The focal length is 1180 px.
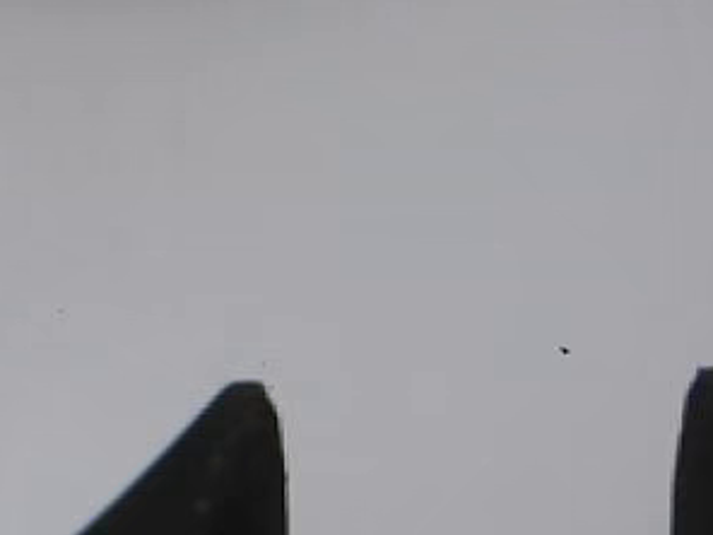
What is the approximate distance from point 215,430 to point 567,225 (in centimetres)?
32.6

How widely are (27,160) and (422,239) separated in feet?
0.48

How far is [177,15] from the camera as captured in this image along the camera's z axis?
1.604ft

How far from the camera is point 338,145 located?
0.45 m

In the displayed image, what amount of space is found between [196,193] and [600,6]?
187 millimetres

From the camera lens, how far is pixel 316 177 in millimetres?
436

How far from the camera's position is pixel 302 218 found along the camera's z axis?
1.394ft

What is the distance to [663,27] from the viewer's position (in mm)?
476

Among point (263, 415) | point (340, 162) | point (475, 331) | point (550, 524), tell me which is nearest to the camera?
point (263, 415)

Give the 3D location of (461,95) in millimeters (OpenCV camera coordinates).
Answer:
(41, -67, 457)

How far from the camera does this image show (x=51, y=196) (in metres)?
0.44

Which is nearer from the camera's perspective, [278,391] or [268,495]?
[268,495]

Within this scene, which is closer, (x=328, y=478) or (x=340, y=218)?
(x=328, y=478)

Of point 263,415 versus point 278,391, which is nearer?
point 263,415

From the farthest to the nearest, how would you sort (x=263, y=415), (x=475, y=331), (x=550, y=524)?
(x=475, y=331) > (x=550, y=524) > (x=263, y=415)

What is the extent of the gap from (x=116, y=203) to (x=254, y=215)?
49 mm

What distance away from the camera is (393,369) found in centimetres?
38.8

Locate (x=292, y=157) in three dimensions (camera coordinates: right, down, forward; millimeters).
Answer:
(-23, -41, 442)

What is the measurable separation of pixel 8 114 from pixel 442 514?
227 millimetres

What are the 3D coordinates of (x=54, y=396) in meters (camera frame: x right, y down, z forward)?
(-0.094, 0.040, 0.389)

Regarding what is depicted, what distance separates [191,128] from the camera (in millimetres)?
452

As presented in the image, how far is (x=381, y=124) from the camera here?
0.45m

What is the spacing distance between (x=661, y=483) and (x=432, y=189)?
136 millimetres
